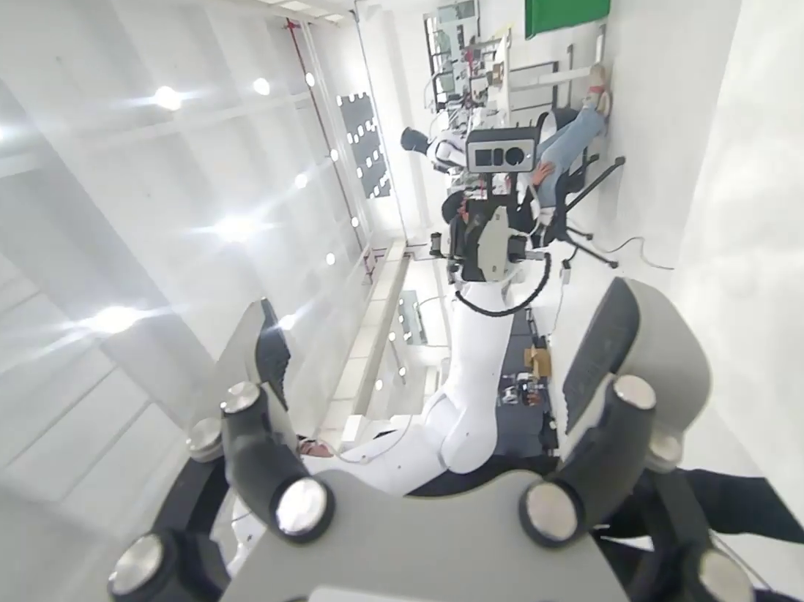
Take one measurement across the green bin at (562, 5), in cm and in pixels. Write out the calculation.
Actual size ~ 50.1 cm
Edge pixels: (525, 13), (610, 1)
Apparent size = sqrt((610 - 525)**2 + (13 - 1)**2) = 86 px
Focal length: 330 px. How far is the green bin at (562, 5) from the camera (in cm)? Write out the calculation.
Depth = focal length * actual size / apparent size = 330 * 50.1 / 86 = 192.2 cm
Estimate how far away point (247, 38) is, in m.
5.02
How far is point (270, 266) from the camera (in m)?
4.97
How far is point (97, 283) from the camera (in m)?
3.22
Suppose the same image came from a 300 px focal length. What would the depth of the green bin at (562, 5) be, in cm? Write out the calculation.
Depth = focal length * actual size / apparent size = 300 * 50.1 / 86 = 174.8 cm
